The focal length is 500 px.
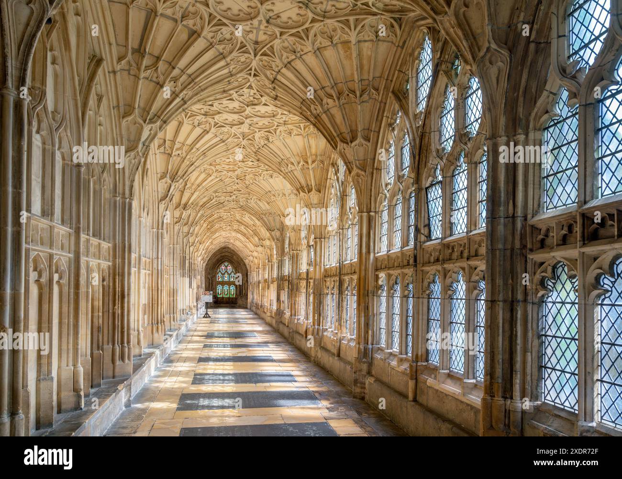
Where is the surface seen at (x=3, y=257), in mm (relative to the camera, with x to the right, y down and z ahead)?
(-3367, 199, 5477)

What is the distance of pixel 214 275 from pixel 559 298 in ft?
228

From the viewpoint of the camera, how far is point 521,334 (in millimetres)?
6406

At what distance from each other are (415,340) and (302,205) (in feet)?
56.1

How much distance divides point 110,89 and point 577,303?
1080 cm

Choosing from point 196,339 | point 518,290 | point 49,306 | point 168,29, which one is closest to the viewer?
point 518,290

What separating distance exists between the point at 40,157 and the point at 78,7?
324 centimetres

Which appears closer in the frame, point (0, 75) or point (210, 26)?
point (0, 75)

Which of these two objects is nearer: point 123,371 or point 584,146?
point 584,146

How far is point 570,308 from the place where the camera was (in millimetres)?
5832

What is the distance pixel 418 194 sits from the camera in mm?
10094

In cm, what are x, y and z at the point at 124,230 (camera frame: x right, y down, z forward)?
(-473, -22, 1272)

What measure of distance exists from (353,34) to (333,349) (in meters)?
9.81

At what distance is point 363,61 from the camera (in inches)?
490

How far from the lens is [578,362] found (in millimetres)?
5320

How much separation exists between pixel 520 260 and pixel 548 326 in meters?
0.88

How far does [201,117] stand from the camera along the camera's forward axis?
1897cm

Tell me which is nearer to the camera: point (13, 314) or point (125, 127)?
point (13, 314)

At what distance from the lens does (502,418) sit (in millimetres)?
6449

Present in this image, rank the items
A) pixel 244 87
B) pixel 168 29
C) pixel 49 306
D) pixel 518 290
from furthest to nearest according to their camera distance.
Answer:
1. pixel 244 87
2. pixel 168 29
3. pixel 49 306
4. pixel 518 290

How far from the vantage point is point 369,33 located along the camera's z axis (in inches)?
461

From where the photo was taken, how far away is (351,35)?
38.6ft

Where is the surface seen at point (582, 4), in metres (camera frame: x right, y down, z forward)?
(3.14, -2.72, 5.79)
